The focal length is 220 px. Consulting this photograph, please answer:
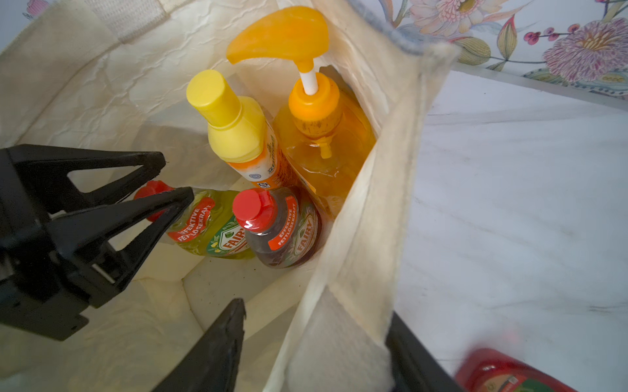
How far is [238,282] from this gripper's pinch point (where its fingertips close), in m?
0.276

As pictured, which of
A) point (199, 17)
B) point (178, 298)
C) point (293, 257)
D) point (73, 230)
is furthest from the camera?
point (178, 298)

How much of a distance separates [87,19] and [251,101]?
0.329ft

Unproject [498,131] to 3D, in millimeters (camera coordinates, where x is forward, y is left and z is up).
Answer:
(331, -290, 78)

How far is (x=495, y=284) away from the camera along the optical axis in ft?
0.909

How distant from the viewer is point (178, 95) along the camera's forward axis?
0.180m

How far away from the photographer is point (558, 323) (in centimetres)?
25.5

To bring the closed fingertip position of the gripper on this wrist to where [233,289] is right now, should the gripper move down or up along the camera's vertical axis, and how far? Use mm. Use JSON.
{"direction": "down", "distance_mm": 93}

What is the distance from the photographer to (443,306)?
281mm

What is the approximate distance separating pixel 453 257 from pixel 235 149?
304 millimetres

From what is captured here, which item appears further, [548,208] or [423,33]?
[423,33]

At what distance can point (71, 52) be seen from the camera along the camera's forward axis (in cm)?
13.4

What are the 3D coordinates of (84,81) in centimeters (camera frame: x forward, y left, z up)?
(14.6, 14.8, 6.6)

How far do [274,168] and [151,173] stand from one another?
4.04 inches

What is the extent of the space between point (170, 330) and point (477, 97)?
1.850ft

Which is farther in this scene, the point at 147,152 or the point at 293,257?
the point at 293,257

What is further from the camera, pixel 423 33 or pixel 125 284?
pixel 423 33

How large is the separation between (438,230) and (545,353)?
15.9 centimetres

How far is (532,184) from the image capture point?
30.1cm

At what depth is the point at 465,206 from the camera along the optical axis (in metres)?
0.310

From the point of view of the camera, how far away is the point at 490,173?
1.038ft

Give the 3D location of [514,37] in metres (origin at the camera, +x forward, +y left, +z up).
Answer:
(0.338, -0.322, 0.216)

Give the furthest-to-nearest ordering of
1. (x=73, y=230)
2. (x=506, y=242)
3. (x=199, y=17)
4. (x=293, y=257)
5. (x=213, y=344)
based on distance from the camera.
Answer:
(x=506, y=242) → (x=293, y=257) → (x=199, y=17) → (x=73, y=230) → (x=213, y=344)

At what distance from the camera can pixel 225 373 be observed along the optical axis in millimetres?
81

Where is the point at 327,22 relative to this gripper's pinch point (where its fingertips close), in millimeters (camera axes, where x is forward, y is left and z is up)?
(9, -10, 124)

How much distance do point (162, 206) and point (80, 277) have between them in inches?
2.09

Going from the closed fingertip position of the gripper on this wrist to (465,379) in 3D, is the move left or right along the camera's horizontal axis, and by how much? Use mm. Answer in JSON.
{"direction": "right", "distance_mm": 179}
